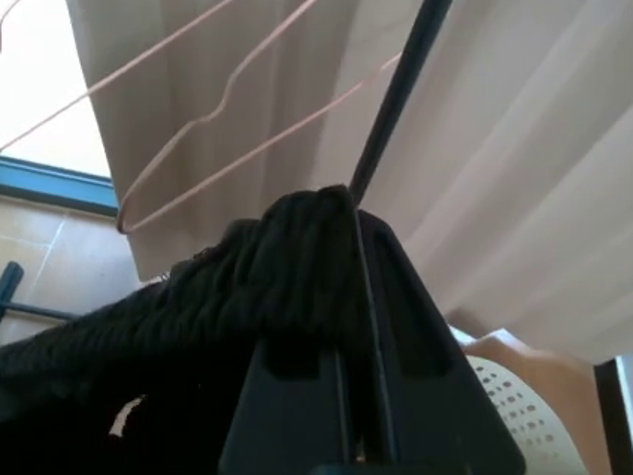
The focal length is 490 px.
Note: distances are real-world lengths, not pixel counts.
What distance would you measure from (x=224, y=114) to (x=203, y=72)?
0.312 ft

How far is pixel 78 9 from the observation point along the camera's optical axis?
66.1 centimetres

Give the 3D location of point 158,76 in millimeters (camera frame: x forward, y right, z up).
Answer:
(788, -255, 261)

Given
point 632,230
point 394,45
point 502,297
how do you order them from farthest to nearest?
point 502,297 → point 632,230 → point 394,45

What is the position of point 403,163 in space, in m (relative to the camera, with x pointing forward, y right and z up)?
(0.865, 0.155, 0.130)

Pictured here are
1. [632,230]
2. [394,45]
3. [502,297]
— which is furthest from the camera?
[502,297]

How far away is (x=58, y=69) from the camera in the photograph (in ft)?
3.506

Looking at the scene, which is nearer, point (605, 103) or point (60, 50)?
point (605, 103)

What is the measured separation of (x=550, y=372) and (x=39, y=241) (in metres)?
1.534

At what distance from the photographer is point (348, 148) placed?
0.825 meters

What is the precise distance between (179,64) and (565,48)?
1.781 ft

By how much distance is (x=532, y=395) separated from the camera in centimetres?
107.5

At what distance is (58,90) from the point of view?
112.5 centimetres

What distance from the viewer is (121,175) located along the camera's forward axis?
0.942 meters

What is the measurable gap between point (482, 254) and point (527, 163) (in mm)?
284

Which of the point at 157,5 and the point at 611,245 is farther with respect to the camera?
the point at 611,245

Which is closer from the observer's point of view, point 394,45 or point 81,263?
point 394,45

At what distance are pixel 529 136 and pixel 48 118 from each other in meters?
1.080

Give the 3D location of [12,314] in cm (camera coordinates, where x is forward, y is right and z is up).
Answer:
(123.5, -78.7, -20.0)

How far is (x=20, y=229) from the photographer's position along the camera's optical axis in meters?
1.347

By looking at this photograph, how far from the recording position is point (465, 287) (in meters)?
1.185

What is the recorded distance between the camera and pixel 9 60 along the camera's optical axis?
1.070 m

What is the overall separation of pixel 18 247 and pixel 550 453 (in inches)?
56.37
